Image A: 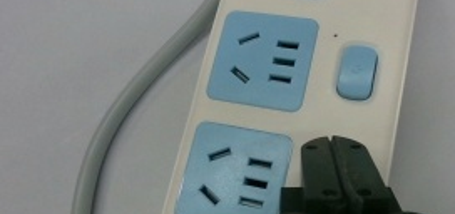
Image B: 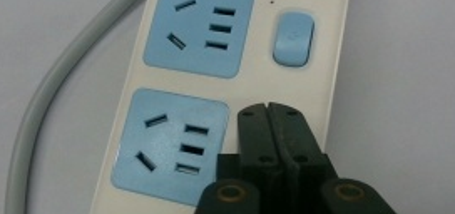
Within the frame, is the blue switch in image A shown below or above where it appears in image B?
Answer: below
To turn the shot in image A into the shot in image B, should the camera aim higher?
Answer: no
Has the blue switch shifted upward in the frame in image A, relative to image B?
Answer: no
